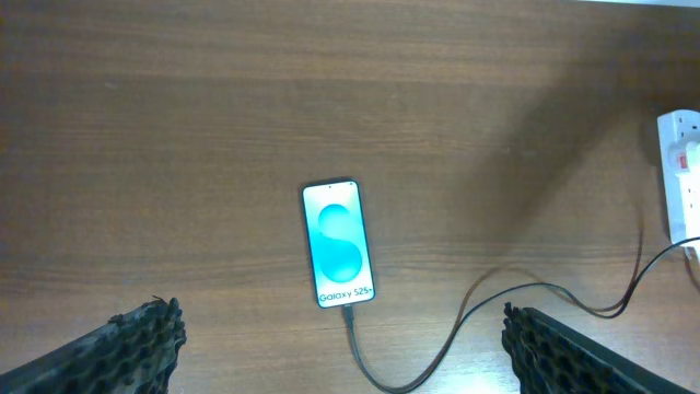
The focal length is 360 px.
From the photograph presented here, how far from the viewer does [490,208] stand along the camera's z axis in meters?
0.506

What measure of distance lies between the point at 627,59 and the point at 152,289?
2.564 feet

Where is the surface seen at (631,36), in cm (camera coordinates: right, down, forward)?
(46.1, -26.4, 57.6)

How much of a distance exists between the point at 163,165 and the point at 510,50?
527 millimetres

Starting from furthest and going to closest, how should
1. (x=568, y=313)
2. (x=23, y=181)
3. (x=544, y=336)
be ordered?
(x=568, y=313)
(x=23, y=181)
(x=544, y=336)

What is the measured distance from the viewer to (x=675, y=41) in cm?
58.7

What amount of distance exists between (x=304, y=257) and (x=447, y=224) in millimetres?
202

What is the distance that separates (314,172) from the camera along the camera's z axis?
47.9 cm

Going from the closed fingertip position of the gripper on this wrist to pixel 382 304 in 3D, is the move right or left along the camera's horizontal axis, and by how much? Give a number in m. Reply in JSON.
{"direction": "right", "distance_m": 0.043}

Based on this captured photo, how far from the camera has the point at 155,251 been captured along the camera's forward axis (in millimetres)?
440

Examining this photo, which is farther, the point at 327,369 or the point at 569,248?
the point at 569,248

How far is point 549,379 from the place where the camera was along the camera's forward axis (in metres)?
0.083

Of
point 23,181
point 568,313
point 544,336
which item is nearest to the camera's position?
point 544,336

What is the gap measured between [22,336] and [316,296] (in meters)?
0.343

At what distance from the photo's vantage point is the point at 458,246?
493 mm

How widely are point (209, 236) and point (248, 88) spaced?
20.5 cm

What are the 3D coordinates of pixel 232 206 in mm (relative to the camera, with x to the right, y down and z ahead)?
(-153, 11, 459)

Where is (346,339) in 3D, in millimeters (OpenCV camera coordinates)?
(-6, 183, 458)

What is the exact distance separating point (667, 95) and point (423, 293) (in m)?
0.519

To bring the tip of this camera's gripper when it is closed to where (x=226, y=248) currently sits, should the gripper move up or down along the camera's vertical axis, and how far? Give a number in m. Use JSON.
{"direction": "down", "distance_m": 0.031}

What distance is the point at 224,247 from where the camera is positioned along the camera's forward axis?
45.2 centimetres

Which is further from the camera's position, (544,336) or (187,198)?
(187,198)

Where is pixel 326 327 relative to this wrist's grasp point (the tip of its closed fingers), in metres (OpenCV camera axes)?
(-0.030, 0.133, 0.361)

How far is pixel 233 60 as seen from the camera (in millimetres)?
482

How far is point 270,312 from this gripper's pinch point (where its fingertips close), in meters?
0.385

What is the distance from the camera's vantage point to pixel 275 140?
47.7 cm

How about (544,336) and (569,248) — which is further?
(569,248)
